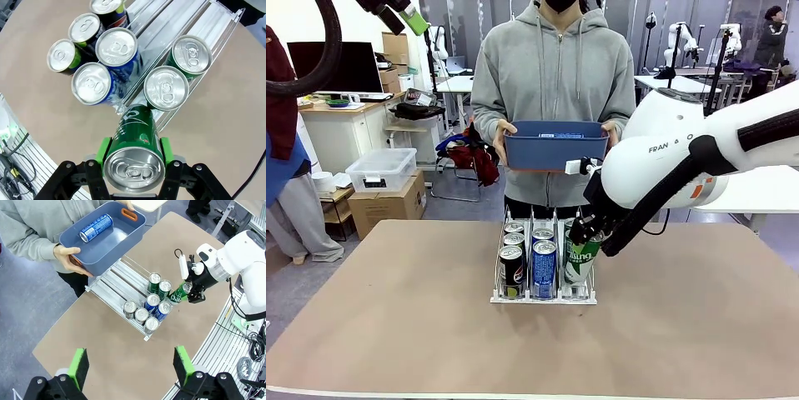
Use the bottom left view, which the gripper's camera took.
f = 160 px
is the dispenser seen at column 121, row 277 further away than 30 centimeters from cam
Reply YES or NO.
YES
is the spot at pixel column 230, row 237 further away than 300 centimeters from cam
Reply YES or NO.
NO
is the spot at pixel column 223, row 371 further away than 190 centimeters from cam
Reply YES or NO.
NO
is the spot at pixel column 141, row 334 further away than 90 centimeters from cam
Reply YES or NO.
NO
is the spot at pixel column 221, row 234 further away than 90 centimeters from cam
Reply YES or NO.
YES
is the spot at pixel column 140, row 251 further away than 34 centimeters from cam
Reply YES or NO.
YES
